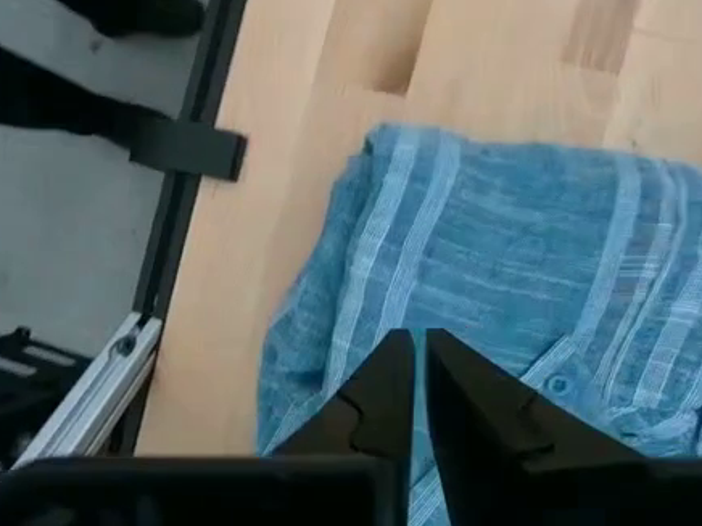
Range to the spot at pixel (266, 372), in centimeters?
The z-distance from the camera to the spot at pixel (266, 372) is 22.2 centimeters.
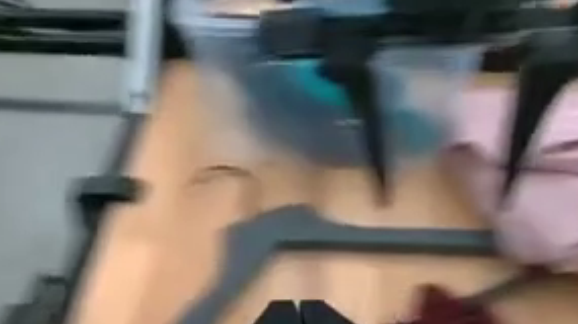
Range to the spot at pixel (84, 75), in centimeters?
The z-distance from the camera to the spot at pixel (84, 75) is 226.1 centimeters.
